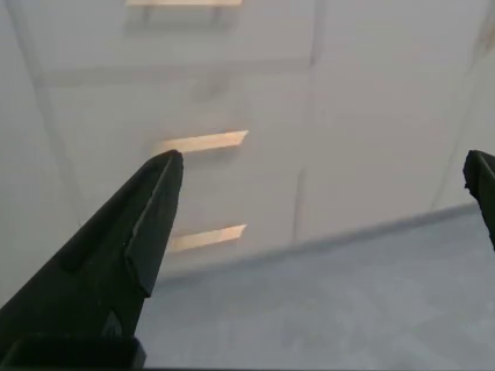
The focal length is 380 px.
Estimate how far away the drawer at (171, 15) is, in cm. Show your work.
Physical size ≈ 39.1 cm
Edges: (21, 15), (313, 15)
Apparent size = 313 - 21 = 292 px
Depth = focal length * physical size / apparent size = 380 * 39.1 / 292 = 50.9 cm
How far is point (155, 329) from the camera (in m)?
0.815
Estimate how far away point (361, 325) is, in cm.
89.7
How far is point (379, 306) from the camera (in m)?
0.939
